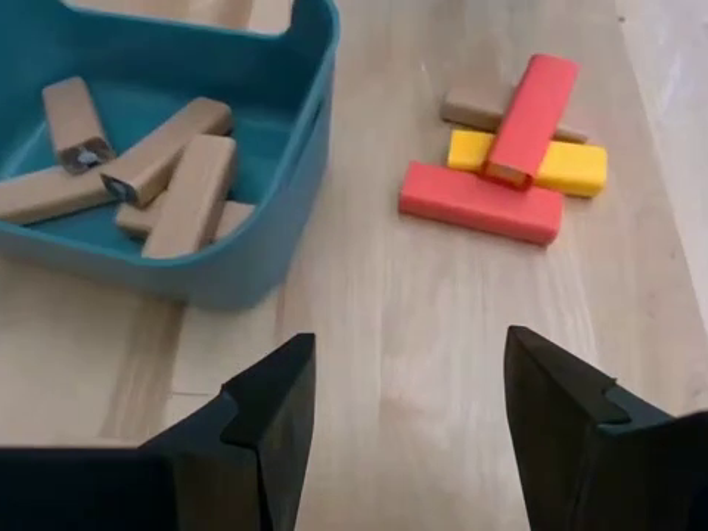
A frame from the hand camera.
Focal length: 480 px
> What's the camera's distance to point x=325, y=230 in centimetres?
The camera is 24.1 centimeters from point x=325, y=230.
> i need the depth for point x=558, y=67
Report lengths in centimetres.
24.1 centimeters, roughly.
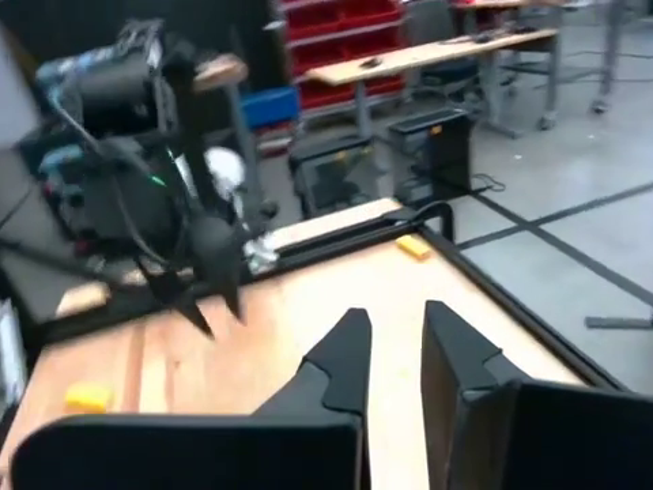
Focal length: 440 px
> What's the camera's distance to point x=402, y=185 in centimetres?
The camera is 275.2 centimeters from point x=402, y=185.
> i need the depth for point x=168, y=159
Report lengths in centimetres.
34.7 centimeters, roughly.
